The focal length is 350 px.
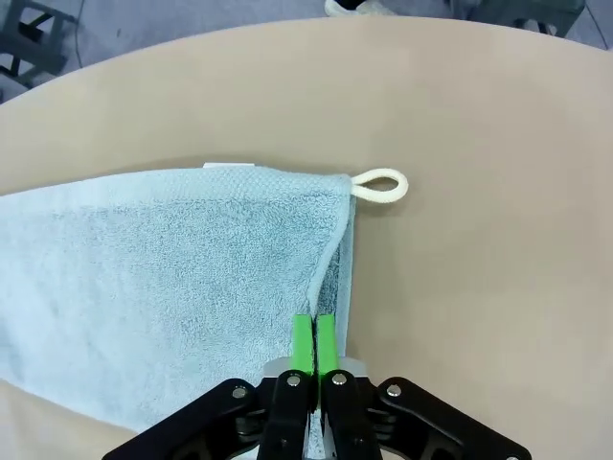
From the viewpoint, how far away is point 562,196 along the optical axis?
166mm

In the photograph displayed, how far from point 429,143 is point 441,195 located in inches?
1.16

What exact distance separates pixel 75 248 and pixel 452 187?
9.87 inches

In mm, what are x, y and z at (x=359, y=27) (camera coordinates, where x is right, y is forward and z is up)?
(30, 177, 123)

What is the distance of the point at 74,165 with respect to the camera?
0.21 meters

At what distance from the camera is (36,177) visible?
21.5 centimetres

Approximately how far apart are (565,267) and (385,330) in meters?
0.12

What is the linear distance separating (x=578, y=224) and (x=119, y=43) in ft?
5.21

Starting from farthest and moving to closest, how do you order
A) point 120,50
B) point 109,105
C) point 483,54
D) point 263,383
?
1. point 120,50
2. point 109,105
3. point 483,54
4. point 263,383

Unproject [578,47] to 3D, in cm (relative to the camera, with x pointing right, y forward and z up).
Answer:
(18.3, 15.6, 12.8)

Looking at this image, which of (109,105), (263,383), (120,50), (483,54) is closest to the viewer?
(263,383)

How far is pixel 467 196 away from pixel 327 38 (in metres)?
0.12

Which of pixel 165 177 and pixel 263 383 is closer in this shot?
pixel 263 383

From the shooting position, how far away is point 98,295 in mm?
209

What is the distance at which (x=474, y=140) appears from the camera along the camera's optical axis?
0.566 feet

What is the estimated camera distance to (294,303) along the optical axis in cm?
18.8

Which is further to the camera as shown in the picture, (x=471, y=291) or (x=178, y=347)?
(x=178, y=347)

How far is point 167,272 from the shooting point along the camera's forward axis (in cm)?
19.9

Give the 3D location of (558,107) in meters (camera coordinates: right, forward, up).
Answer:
(0.154, 0.163, 0.079)

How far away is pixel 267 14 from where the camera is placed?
3.442 ft

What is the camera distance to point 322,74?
18.2 centimetres

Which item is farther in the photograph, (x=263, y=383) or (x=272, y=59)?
(x=272, y=59)

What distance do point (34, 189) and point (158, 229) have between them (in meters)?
0.14
